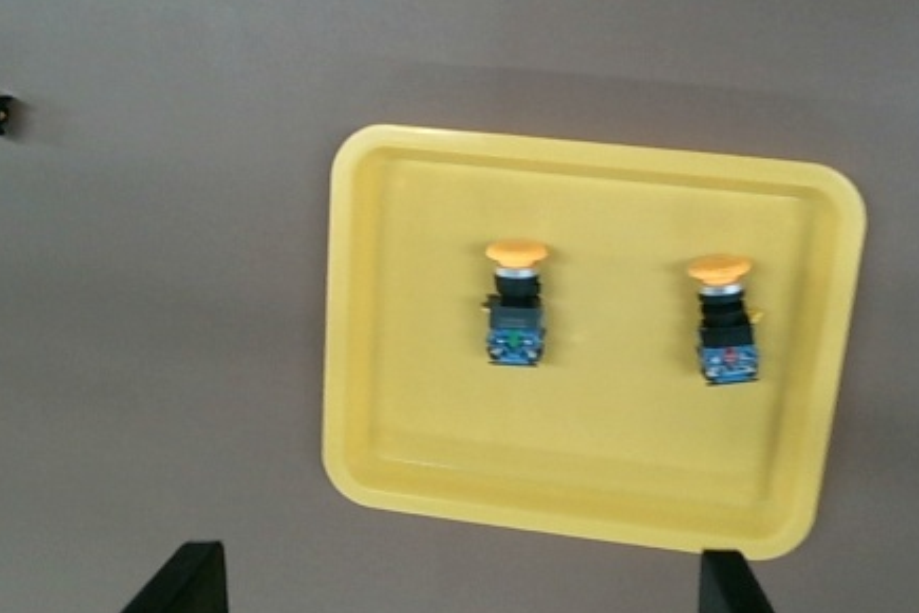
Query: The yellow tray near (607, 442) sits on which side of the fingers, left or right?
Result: right
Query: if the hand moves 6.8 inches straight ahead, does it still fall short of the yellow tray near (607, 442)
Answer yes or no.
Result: yes
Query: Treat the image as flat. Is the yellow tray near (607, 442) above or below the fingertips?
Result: above
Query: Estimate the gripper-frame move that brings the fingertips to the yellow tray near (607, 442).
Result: 2.8 inches right / 4.2 inches down / 15.7 inches forward
